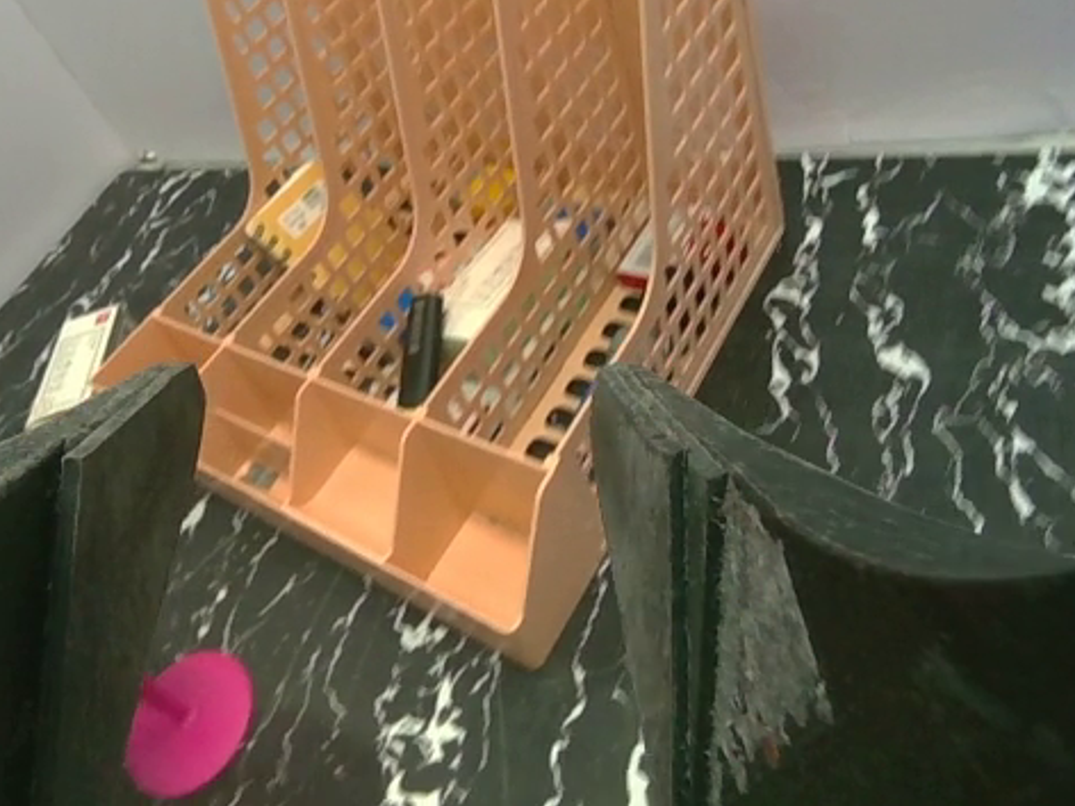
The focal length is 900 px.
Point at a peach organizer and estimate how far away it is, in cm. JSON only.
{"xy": [554, 67], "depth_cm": 48.9}
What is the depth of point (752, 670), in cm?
8.4
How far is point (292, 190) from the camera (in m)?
0.656
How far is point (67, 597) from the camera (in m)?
0.099
